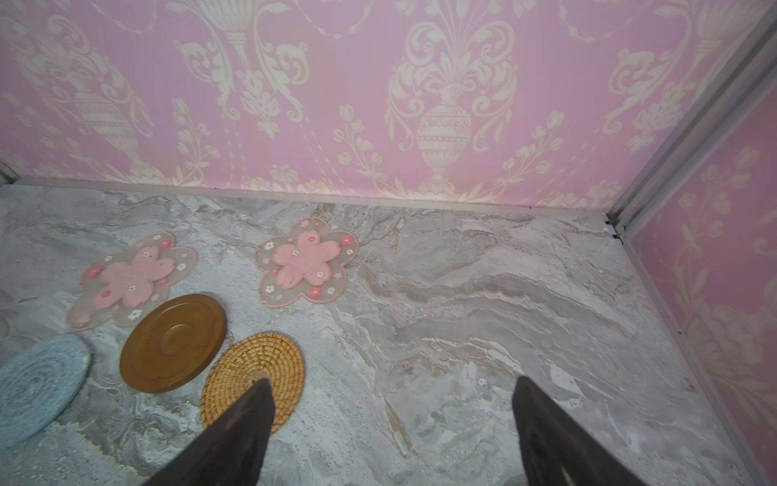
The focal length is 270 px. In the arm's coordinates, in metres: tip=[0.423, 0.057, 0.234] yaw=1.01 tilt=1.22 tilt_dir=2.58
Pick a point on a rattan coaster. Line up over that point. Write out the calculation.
Rattan coaster: pixel (265, 355)
Spot straight below the gripper: (391, 467)
Offset right in the image ~ -0.145 m
Offset up in the image ~ 0.097 m
Image right, in the arm's axes = (cos(yaw), sin(yaw)) = (cos(1.01), sin(1.01)) = (0.532, 0.847)
Image up, in the arm's axes = (-sin(yaw), cos(yaw)) = (-0.847, 0.532)
Move = offset right * image right + offset up * image up = -0.145 * (0.532, 0.847) + 0.097 * (-0.847, 0.532) = (-0.159, -0.071) m
Goal = tip + move = (0.423, 0.057) + (-0.159, -0.071) = (0.264, -0.014) m
Length of the move = sqrt((-0.159)**2 + (-0.071)**2) = 0.174 m
Lined up to begin with (within 0.02 m)? 0.174 >= 0.02, so no
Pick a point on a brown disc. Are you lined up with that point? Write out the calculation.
Brown disc: pixel (174, 343)
Spot straight below the gripper: (391, 467)
Offset right in the image ~ -0.259 m
Offset up in the image ~ 0.113 m
Image right, in the arm's axes = (cos(yaw), sin(yaw)) = (cos(1.01), sin(1.01)) = (0.532, 0.847)
Image up, in the arm's axes = (-sin(yaw), cos(yaw)) = (-0.847, 0.532)
Move = offset right * image right + offset up * image up = -0.259 * (0.532, 0.847) + 0.113 * (-0.847, 0.532) = (-0.233, -0.159) m
Goal = tip + move = (0.423, 0.057) + (-0.233, -0.159) = (0.190, -0.102) m
Length of the move = sqrt((-0.233)**2 + (-0.159)**2) = 0.282 m
Lined up (within 0.02 m)? 0.282 >= 0.02, so no
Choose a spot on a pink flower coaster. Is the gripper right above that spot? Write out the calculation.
Pink flower coaster: pixel (303, 258)
Spot straight below the gripper: (391, 467)
Offset right in the image ~ -0.127 m
Offset up in the image ~ 0.230 m
Image right, in the arm's axes = (cos(yaw), sin(yaw)) = (cos(1.01), sin(1.01)) = (0.532, 0.847)
Image up, in the arm's axes = (-sin(yaw), cos(yaw)) = (-0.847, 0.532)
Move = offset right * image right + offset up * image up = -0.127 * (0.532, 0.847) + 0.230 * (-0.847, 0.532) = (-0.262, 0.015) m
Goal = tip + move = (0.423, 0.057) + (-0.262, 0.015) = (0.161, 0.072) m
Length of the move = sqrt((-0.262)**2 + 0.015**2) = 0.262 m
Lined up (within 0.02 m)? 0.262 >= 0.02, so no
